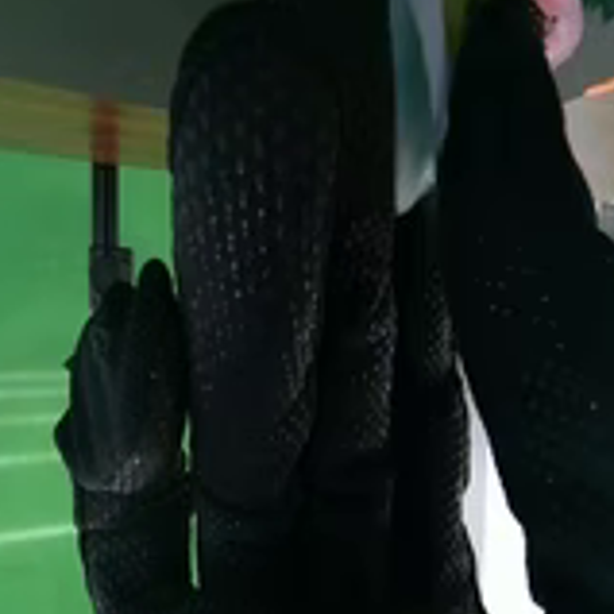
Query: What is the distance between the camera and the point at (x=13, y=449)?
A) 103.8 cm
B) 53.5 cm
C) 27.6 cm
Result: A)
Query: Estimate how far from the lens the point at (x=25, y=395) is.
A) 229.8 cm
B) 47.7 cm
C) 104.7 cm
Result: C)
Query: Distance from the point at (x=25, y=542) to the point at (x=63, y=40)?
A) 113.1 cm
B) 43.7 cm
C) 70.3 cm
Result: A)
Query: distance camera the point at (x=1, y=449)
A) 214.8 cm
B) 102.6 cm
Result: B)
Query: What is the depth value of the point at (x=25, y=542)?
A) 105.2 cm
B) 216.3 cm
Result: A)
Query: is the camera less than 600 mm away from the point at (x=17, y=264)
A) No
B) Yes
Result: A)
